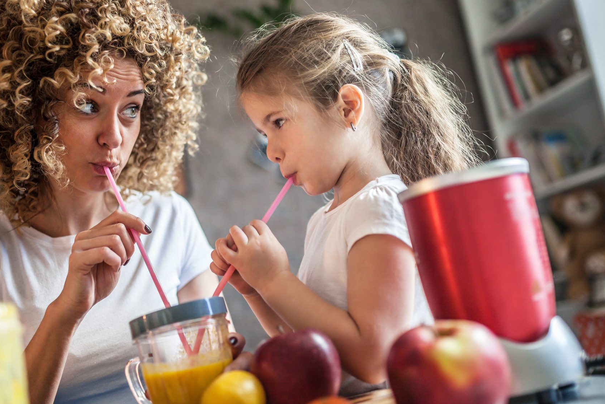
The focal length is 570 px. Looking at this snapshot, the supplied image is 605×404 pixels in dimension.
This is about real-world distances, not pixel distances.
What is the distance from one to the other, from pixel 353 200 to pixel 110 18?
0.60 metres

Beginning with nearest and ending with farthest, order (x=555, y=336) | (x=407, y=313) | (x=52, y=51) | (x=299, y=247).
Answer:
(x=555, y=336) → (x=407, y=313) → (x=52, y=51) → (x=299, y=247)

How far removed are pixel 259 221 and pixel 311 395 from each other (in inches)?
13.1

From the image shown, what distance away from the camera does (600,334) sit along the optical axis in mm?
2594

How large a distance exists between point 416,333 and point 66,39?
35.5 inches

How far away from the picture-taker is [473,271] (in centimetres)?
56

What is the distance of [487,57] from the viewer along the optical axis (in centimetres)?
329

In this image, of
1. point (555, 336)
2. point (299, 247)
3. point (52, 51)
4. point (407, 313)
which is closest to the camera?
point (555, 336)

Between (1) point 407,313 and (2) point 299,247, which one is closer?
(1) point 407,313

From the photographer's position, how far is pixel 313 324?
28.6 inches

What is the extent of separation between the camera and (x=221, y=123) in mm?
3068

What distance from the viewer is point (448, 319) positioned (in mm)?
596

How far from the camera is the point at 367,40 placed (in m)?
1.10

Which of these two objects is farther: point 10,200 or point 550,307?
point 10,200

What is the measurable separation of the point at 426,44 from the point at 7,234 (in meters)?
2.76

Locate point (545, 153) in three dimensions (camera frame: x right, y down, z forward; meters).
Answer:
(1.25, -0.25, 2.99)

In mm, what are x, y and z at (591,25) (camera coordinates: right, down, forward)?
(1269, -777, 2565)

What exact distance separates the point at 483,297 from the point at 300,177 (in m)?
0.51

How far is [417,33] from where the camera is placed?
3.41 m

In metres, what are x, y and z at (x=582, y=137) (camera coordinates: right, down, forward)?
(1.47, -0.34, 3.07)

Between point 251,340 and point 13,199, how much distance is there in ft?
6.14

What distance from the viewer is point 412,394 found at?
1.56ft
